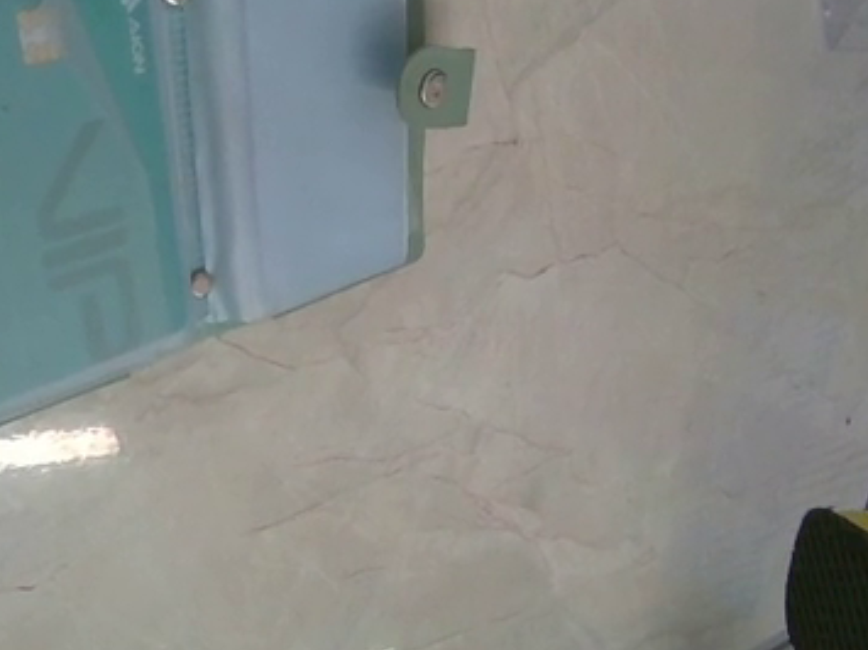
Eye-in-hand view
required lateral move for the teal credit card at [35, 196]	Left.
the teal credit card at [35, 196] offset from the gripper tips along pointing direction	4 inches.
